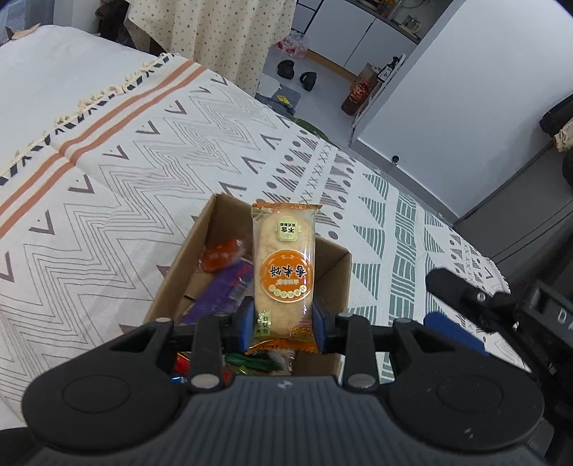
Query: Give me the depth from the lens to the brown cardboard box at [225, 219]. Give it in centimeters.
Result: About 27.3 cm from the camera.
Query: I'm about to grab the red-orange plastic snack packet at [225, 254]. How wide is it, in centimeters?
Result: It measures about 2.4 cm.
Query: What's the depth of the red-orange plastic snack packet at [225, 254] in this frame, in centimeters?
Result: Maybe 27.0 cm.
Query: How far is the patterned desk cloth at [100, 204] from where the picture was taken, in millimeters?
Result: The camera is 289 mm from the patterned desk cloth at [100, 204].
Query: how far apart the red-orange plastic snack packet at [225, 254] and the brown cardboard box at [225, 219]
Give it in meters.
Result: approx 0.037 m
